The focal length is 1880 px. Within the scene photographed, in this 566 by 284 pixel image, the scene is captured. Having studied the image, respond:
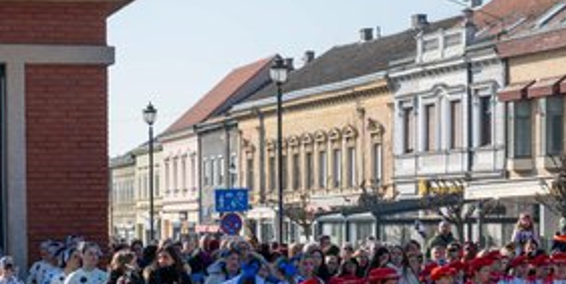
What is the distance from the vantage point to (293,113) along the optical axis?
79.0m

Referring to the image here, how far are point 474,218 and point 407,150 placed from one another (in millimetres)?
17204

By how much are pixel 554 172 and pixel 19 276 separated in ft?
93.7

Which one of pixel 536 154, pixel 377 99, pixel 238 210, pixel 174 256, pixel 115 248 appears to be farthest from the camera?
pixel 377 99

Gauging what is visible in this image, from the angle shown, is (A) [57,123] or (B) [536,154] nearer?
(A) [57,123]

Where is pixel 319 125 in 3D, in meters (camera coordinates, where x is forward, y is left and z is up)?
(75.81, -1.46, 0.65)

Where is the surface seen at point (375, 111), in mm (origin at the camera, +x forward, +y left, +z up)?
(69226, -3406, 1110)

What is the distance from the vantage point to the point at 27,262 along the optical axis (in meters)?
23.6

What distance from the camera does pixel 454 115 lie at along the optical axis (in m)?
62.0

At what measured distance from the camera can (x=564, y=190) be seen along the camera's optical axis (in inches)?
1898

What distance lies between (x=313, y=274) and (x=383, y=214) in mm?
24434

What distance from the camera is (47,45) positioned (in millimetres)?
23604

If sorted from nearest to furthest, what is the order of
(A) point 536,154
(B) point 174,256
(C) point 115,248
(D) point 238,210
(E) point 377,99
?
(B) point 174,256, (C) point 115,248, (D) point 238,210, (A) point 536,154, (E) point 377,99

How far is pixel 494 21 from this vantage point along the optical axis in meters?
62.6

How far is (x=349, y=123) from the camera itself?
7214 centimetres

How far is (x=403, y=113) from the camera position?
66.5 meters

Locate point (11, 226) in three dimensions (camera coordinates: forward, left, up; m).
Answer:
(23.49, 3.41, -1.06)

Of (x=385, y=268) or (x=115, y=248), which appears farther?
(x=115, y=248)

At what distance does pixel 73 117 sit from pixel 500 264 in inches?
235

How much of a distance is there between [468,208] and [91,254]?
125 feet

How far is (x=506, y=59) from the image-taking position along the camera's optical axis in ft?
190

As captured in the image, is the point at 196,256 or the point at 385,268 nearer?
the point at 385,268

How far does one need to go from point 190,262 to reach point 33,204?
2.11 meters
